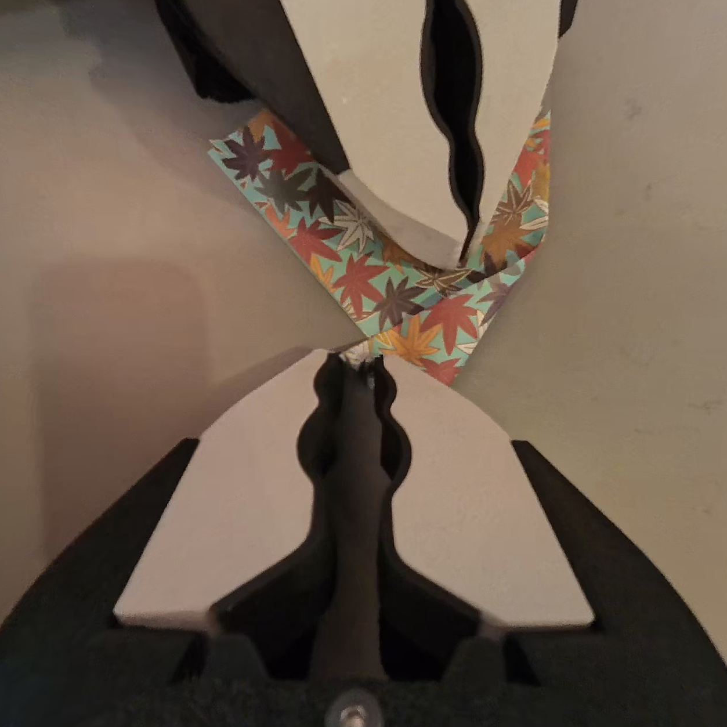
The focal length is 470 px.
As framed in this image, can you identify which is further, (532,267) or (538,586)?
(532,267)

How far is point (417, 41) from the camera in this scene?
96 mm

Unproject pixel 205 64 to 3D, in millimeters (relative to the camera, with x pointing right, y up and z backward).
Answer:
(-34, 63, -105)

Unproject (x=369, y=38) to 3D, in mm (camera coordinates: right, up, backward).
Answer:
(1, 59, -92)

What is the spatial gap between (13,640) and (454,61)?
13.3 cm

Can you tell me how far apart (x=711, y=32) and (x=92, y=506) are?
254 mm

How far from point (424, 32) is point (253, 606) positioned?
0.11 metres

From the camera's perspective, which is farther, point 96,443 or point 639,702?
point 96,443

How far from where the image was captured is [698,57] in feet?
0.55

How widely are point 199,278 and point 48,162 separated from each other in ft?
0.20

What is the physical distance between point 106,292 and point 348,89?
98 mm

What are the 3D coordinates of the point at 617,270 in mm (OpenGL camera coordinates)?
(83, 29, -156)

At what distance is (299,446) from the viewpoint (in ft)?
0.30

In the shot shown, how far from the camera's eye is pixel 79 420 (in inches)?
5.52

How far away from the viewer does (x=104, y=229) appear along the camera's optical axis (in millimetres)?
149

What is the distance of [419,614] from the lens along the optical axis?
0.221ft

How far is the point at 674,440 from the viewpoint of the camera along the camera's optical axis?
149mm

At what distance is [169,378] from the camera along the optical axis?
0.14 metres

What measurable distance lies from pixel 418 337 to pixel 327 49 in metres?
0.08

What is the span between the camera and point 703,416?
0.15 meters

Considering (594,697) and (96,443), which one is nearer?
(594,697)
